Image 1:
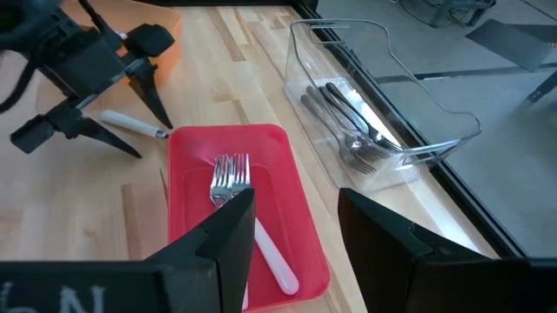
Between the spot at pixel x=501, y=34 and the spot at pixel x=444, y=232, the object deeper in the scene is the spot at pixel x=501, y=34.
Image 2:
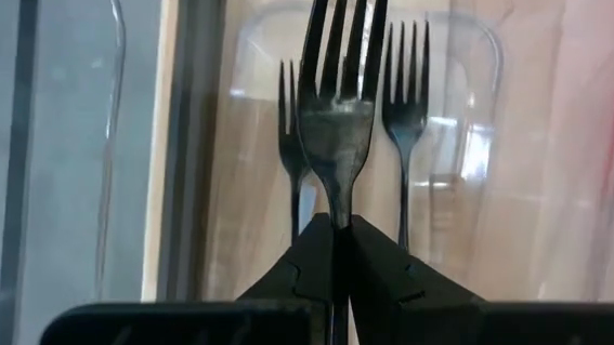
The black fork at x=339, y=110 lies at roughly 9.3cm from the camera.
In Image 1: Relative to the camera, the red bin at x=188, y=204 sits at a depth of 31.4cm.
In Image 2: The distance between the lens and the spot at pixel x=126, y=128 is 21.5cm.
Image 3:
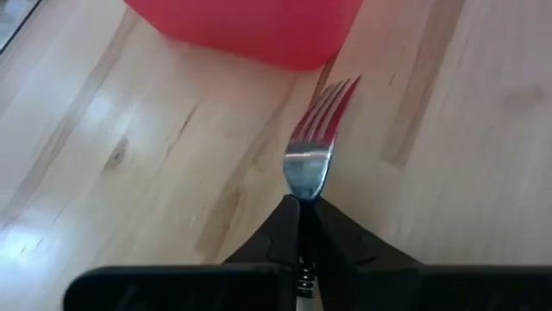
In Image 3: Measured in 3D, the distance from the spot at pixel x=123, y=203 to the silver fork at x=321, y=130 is 9.7cm.
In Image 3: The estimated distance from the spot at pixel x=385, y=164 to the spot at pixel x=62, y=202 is 15.3cm.
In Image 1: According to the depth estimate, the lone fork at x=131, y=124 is 36.0cm from the camera.
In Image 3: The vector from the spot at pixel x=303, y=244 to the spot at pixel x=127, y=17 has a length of 16.6cm.
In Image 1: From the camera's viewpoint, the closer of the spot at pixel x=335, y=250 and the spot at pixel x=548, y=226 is the spot at pixel x=335, y=250.
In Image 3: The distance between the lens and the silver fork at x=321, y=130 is 11.4cm.
